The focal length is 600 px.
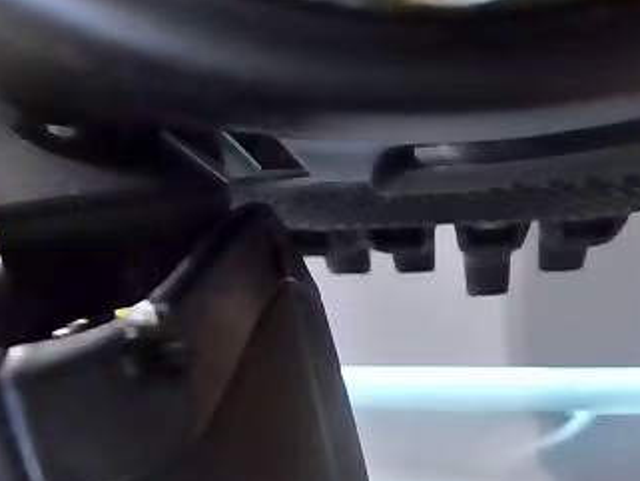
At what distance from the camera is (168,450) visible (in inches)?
2.12

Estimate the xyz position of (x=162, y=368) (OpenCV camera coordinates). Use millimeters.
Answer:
(-13, 11, 52)

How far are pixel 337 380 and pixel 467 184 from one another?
1.29 inches

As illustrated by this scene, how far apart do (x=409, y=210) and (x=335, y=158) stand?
18mm

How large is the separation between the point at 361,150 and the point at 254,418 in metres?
0.031

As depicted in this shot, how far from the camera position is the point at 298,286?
0.073m

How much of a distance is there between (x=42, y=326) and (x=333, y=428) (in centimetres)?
4.0

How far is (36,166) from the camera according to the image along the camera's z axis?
6.6cm

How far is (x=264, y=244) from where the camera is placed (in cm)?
6.7

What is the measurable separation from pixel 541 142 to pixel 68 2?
4.4 centimetres

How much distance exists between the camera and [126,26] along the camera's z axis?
0.186ft

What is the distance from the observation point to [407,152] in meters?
0.063

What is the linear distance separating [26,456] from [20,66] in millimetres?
36

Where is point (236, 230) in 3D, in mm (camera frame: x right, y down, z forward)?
(-9, -1, 65)

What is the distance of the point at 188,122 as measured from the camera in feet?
0.194

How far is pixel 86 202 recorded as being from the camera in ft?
0.214

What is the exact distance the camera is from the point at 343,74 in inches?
2.23

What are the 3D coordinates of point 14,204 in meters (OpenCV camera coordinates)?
(-0.031, -0.003, 0.067)
